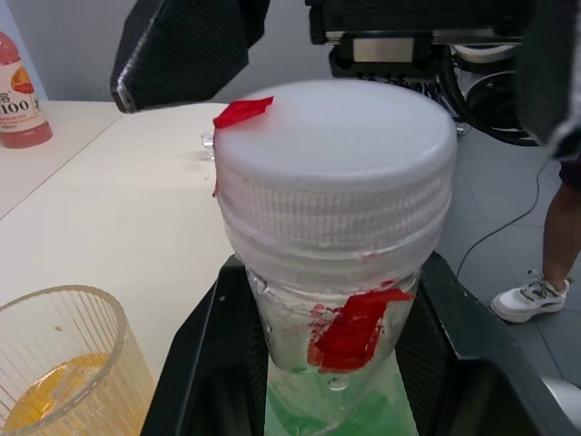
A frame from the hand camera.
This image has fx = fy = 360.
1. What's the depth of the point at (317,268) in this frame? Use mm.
Maybe 52 millimetres.
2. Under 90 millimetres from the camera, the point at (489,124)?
no
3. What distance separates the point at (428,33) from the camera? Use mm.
I'd estimate 99 millimetres.
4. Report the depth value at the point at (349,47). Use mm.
About 112 millimetres from the camera.
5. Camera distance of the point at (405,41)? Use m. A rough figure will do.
I'd estimate 0.10 metres.
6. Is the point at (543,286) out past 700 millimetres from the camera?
yes
